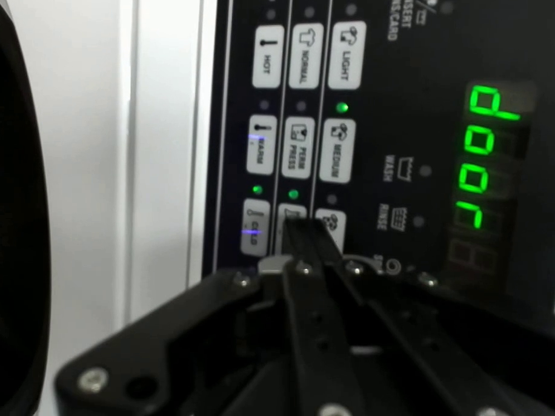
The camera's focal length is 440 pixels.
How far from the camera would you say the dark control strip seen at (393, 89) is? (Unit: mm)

166

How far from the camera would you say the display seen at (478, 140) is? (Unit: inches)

6.0

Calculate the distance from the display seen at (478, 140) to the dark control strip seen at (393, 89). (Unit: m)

0.035

